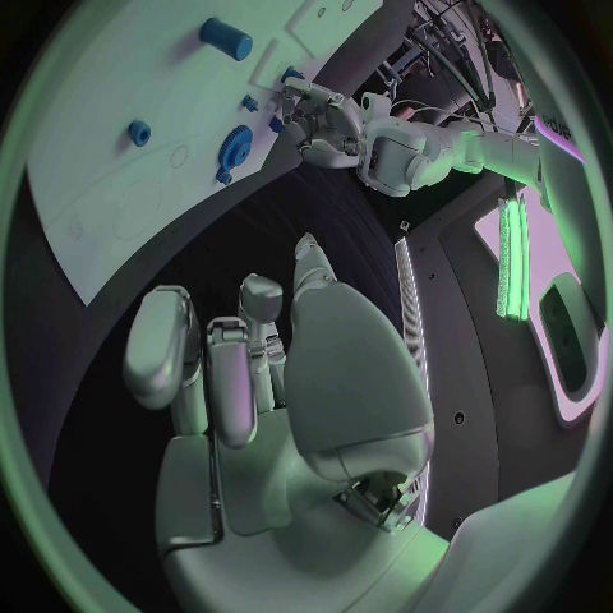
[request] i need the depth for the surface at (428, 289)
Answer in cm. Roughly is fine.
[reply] 178 cm.
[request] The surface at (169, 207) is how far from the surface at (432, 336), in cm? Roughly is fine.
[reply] 205 cm.
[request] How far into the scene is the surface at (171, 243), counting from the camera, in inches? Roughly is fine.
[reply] 10 in.
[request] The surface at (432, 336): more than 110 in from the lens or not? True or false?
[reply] False.
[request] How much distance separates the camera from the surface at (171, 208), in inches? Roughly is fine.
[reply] 7 in.
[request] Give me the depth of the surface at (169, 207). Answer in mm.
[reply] 172 mm.
